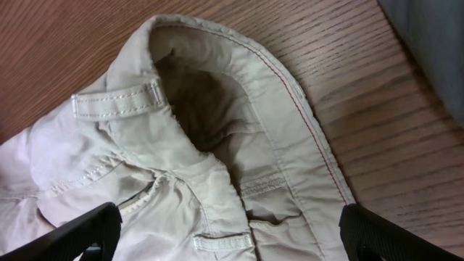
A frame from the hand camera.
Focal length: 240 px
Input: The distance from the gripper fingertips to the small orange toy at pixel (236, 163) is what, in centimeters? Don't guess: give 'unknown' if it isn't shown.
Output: unknown
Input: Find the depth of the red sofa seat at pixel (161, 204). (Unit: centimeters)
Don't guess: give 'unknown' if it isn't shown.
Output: unknown
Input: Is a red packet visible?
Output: No.
